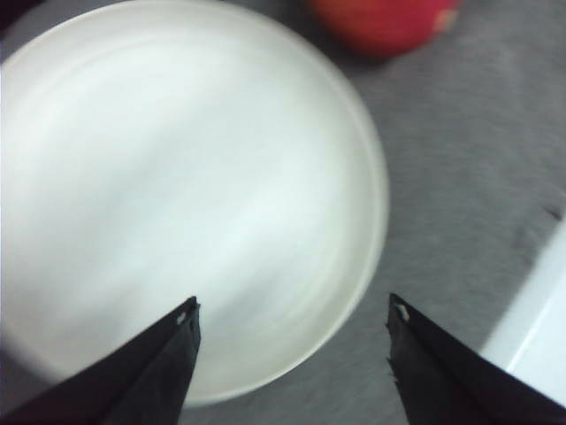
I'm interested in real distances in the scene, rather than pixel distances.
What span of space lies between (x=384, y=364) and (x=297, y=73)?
16.6 centimetres

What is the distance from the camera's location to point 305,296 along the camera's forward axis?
8.23 inches

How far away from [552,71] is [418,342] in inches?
9.55

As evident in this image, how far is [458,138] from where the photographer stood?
243mm

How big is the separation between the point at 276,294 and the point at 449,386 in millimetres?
134

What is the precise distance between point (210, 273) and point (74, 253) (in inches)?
2.73

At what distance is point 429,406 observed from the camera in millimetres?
94

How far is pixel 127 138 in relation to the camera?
221 mm

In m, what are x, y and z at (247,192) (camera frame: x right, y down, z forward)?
(-0.026, -0.011, 0.221)

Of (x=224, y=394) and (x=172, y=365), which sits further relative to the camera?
(x=224, y=394)

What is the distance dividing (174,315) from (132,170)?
130 millimetres

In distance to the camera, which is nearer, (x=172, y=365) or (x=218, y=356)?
(x=172, y=365)

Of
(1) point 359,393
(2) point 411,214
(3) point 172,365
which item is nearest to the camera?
(3) point 172,365

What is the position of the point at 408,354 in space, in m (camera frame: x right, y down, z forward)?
(0.029, 0.037, 0.104)

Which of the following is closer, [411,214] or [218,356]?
[218,356]

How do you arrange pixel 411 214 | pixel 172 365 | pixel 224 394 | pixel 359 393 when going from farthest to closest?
pixel 411 214 > pixel 359 393 > pixel 224 394 > pixel 172 365

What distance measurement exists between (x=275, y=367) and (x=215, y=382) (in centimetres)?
2.9

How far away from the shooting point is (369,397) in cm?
21.1

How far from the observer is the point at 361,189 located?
0.717 feet

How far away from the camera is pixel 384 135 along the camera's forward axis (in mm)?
238

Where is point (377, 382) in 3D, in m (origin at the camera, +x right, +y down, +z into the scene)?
(0.044, 0.090, 0.213)

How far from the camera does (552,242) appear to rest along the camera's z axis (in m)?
0.24

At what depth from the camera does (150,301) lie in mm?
205
